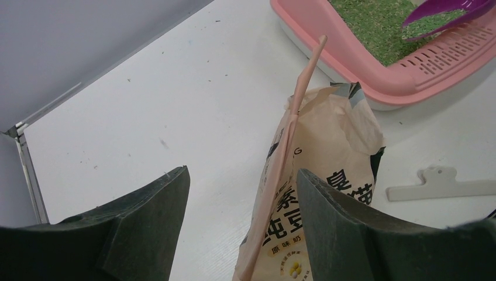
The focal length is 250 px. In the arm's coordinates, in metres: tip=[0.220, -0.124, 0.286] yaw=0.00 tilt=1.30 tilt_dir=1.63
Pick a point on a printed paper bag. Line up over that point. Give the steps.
Printed paper bag: at (327, 141)
Where the gripper would land: (260, 193)
Offset right in the picture ≈ 0.057 m
Offset up in the picture ≈ 0.043 m
Picture right, in the arm's axes = (cos(yaw), sin(yaw)) = (cos(0.00), sin(0.00)) = (1.000, 0.000)
Picture up, in the arm's axes = (-sin(yaw), cos(yaw)) = (0.000, 1.000)
Move = offset right × picture right + offset up × picture up = 0.057 × (1.000, 0.000) + 0.043 × (0.000, 1.000) = (0.057, 0.043) m
Goal = tip + move = (0.220, -0.124) + (0.057, 0.043) = (0.277, -0.081) m
Distance to move = √(0.057² + 0.043²) = 0.071 m
Lined up before the move (within 0.02 m)? 0.071 ≥ 0.02, so no
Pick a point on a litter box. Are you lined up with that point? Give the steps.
Litter box: at (398, 85)
Where the gripper would land: (260, 193)
Offset right in the picture ≈ 0.176 m
Offset up in the picture ≈ 0.174 m
Picture right, in the arm's axes = (cos(yaw), sin(yaw)) = (cos(0.00), sin(0.00)) = (1.000, 0.000)
Picture up, in the arm's axes = (-sin(yaw), cos(yaw)) = (0.000, 1.000)
Move = offset right × picture right + offset up × picture up = 0.176 × (1.000, 0.000) + 0.174 × (0.000, 1.000) = (0.176, 0.174) m
Goal = tip + move = (0.220, -0.124) + (0.176, 0.174) = (0.396, 0.050) m
Distance to move = √(0.176² + 0.174²) = 0.247 m
Lined up (within 0.02 m)? 0.247 ≥ 0.02, so no
